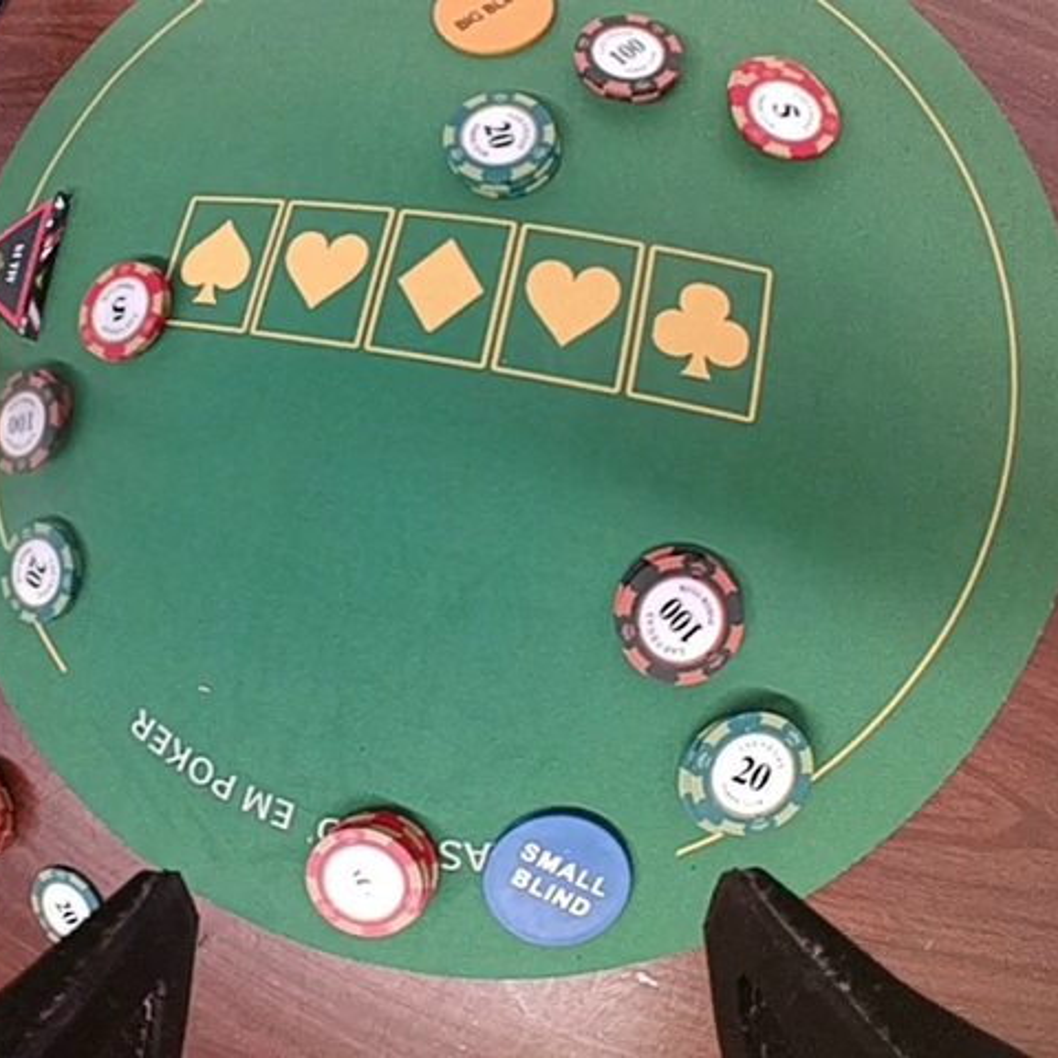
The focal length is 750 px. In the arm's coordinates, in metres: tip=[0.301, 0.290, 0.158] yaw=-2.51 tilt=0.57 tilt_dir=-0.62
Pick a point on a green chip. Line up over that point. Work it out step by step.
Green chip: at (748, 770)
Spot straight below the gripper: (538, 748)
Offset right in the image ≈ 0.066 m
Offset up in the image ≈ -0.008 m
Image right, in the arm's axes = (cos(yaw), sin(yaw)) = (cos(-2.51), sin(-2.51)) = (-0.807, -0.590)
Image up, in the arm's axes = (-sin(yaw), cos(yaw)) = (0.590, -0.807)
Move = offset right × image right + offset up × image up = 0.066 × (-0.807, -0.590) + (-0.008) × (0.590, -0.807) = (-0.058, -0.032) m
New position = tip + move = (0.301, 0.290) + (-0.058, -0.032) = (0.243, 0.258) m
Length of the move = √((-0.058)² + (-0.032)²) = 0.066 m
Lined up before the move (within 0.02 m)? 0.066 ≥ 0.02, so no
